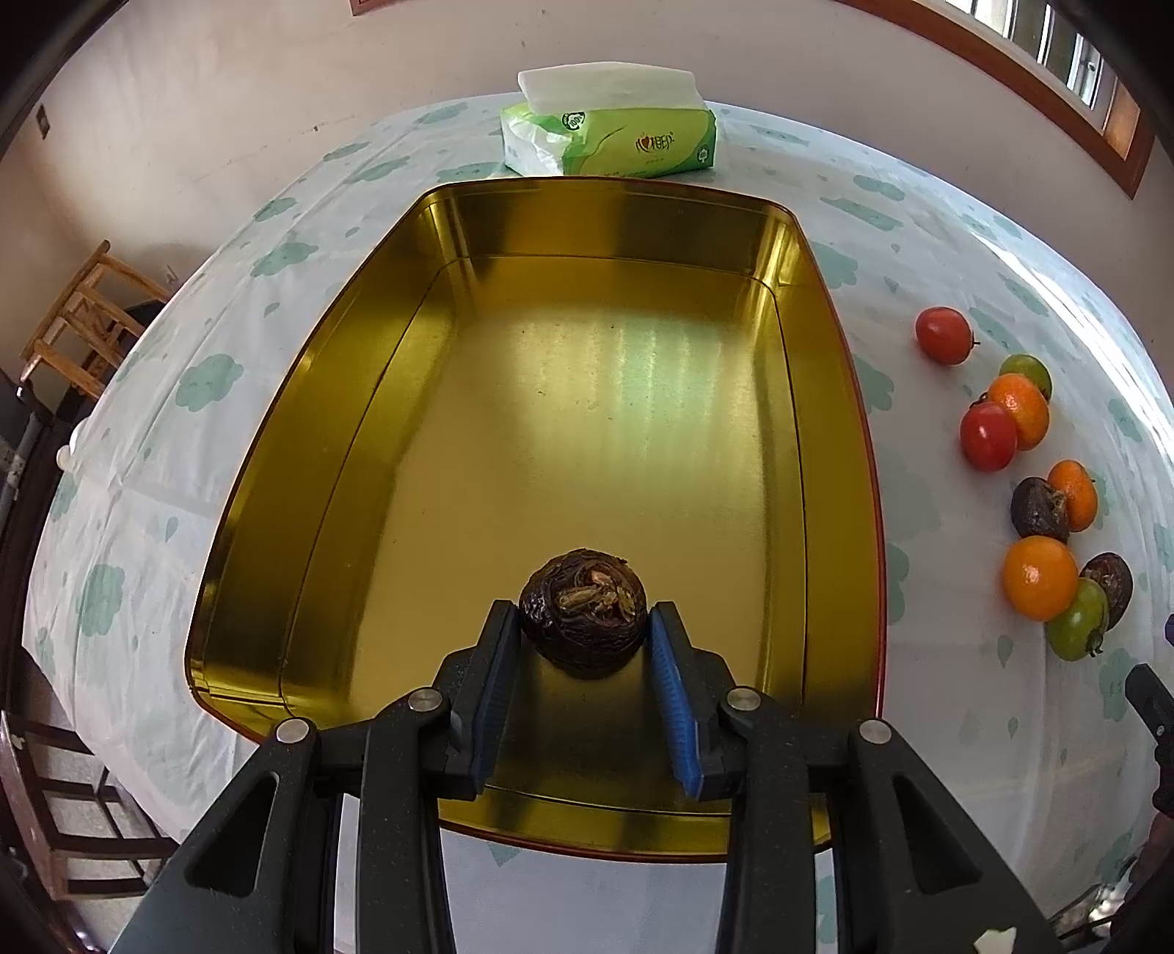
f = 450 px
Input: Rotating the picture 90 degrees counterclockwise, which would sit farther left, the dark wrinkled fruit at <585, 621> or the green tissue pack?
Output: the green tissue pack
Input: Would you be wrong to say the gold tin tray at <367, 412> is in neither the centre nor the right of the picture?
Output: no
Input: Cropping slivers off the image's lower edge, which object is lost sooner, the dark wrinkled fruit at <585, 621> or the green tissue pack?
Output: the dark wrinkled fruit
